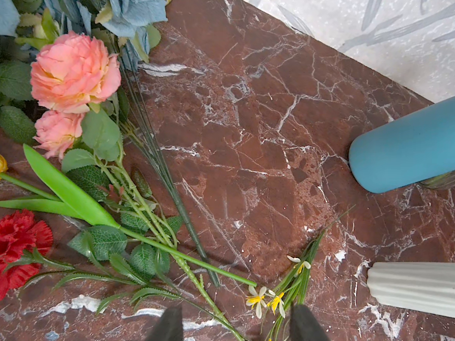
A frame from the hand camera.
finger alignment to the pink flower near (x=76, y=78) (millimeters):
left by 130 / up by 56
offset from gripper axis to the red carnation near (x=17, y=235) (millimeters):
left by 183 / down by 55
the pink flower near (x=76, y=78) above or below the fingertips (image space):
above
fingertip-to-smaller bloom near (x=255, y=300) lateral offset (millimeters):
right by 22
